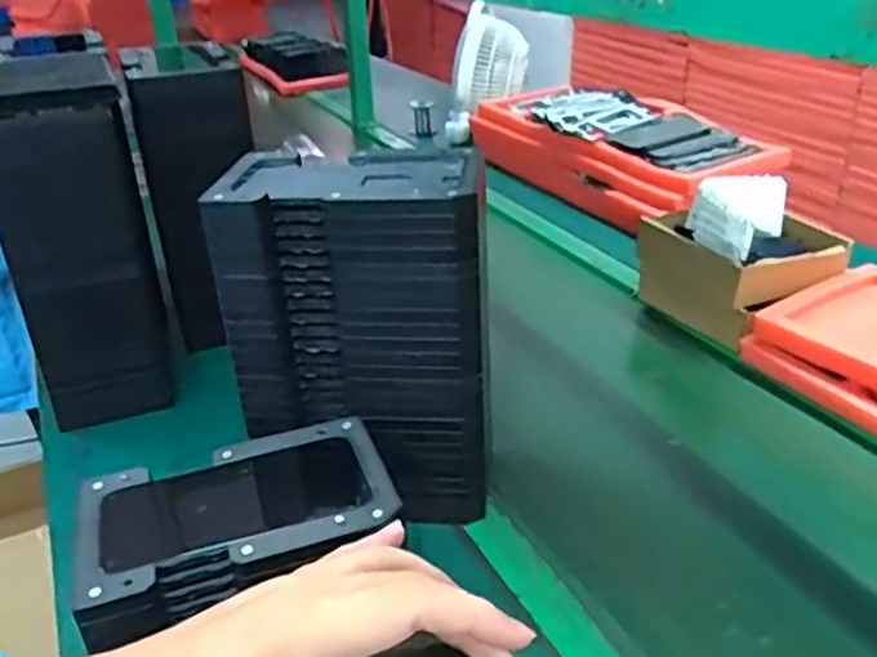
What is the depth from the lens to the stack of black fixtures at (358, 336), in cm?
62.6
